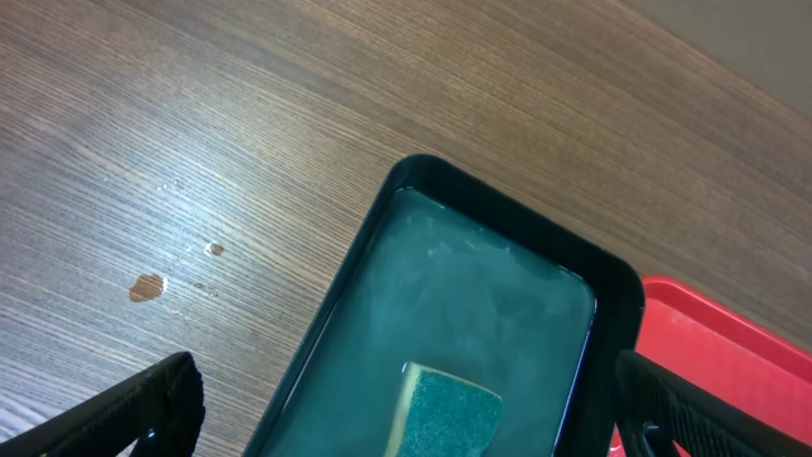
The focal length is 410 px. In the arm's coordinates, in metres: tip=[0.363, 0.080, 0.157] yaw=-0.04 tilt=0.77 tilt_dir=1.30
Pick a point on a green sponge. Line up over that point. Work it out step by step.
Green sponge: pixel (449, 410)
Spot straight below the gripper: (344, 358)
Gap right in the image ≈ 0.058 m
Gap up in the image ≈ -0.027 m
Image right, in the arm's axes = (cos(yaw), sin(yaw)) = (cos(-0.04), sin(-0.04)) = (0.999, -0.040)
Image up, in the arm's axes = (-sin(yaw), cos(yaw)) = (0.040, 0.999)
Move = gap right × image right + gap up × image up = 0.058 × (0.999, -0.040) + (-0.027) × (0.040, 0.999) = (0.057, -0.029) m
Goal = tip + move = (0.363, 0.080) + (0.057, -0.029) = (0.420, 0.051) m
Length of the move = √(0.057² + (-0.029)²) = 0.064 m
Lined up before the move (within 0.02 m)? 0.064 ≥ 0.02, so no
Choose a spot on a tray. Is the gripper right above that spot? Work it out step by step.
Tray: pixel (424, 175)
Spot straight below the gripper: (344, 358)
Gap right in the image ≈ 0.044 m
Gap up in the image ≈ 0.115 m
Image right, in the arm's axes = (cos(yaw), sin(yaw)) = (cos(-0.04), sin(-0.04)) = (0.999, -0.040)
Image up, in the arm's axes = (-sin(yaw), cos(yaw)) = (0.040, 0.999)
Move = gap right × image right + gap up × image up = 0.044 × (0.999, -0.040) + 0.115 × (0.040, 0.999) = (0.049, 0.113) m
Goal = tip + move = (0.363, 0.080) + (0.049, 0.113) = (0.412, 0.193) m
Length of the move = √(0.049² + 0.113²) = 0.123 m
Lined up (within 0.02 m)? 0.123 ≥ 0.02, so no
